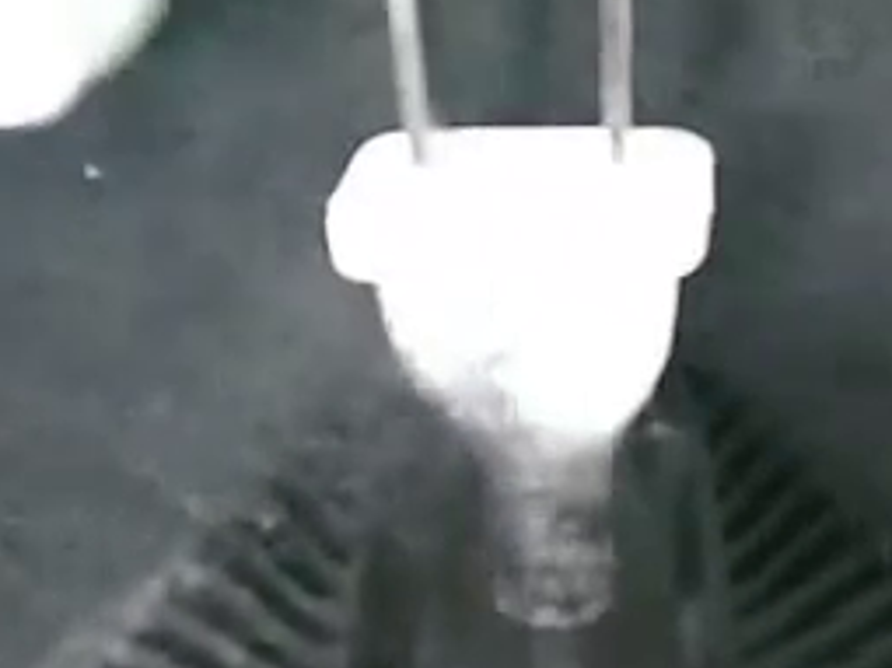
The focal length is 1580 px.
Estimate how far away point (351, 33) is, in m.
0.113
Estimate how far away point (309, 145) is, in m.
0.117
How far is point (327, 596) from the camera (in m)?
0.100
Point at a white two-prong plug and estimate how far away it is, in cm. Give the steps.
Location: (522, 253)
Opposite edges: (326, 228), (674, 320)
Size in the image = √((674 − 326)² + (320 − 228)²) = 360 px
Real size ≈ 2.5 cm
Distance from the camera = focal length × real size ÷ size in the image = 1580 × 2.5 ÷ 360 = 11.0 cm
